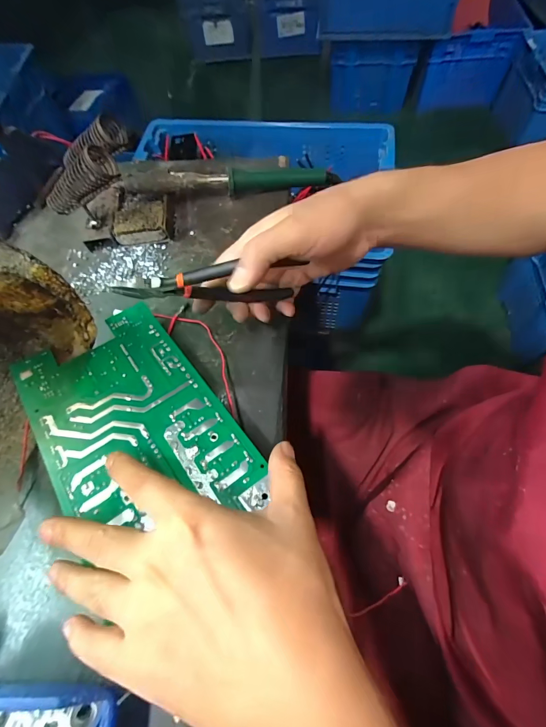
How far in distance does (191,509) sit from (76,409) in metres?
0.160

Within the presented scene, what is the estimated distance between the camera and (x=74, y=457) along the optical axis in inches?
10.02

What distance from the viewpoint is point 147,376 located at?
0.293 meters

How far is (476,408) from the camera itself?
419 mm

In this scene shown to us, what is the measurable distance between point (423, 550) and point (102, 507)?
12.43 inches

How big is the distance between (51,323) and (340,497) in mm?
435

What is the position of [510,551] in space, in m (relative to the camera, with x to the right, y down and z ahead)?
(0.163, 0.130, 0.232)

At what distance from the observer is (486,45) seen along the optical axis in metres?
1.615

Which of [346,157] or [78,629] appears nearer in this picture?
[78,629]

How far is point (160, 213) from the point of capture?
0.405 metres

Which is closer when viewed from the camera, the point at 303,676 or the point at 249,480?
the point at 303,676

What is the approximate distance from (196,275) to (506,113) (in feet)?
5.984

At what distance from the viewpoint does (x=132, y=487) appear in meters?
0.199

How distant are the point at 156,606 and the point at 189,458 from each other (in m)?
0.103

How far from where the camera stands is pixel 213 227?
0.422m

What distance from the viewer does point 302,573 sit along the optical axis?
159 mm

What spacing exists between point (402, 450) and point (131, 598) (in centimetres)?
36.3

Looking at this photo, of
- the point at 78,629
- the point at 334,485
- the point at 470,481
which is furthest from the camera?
the point at 334,485

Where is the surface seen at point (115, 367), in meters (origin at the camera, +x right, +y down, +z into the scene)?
(-0.140, 0.004, 0.300)

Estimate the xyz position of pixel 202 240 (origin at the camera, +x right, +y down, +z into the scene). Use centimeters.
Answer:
(-8.6, -15.0, 41.1)

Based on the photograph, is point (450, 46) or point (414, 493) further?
point (450, 46)

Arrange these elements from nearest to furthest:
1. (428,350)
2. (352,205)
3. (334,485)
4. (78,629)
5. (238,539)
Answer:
(238,539) → (78,629) → (352,205) → (334,485) → (428,350)

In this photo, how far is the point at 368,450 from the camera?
465mm
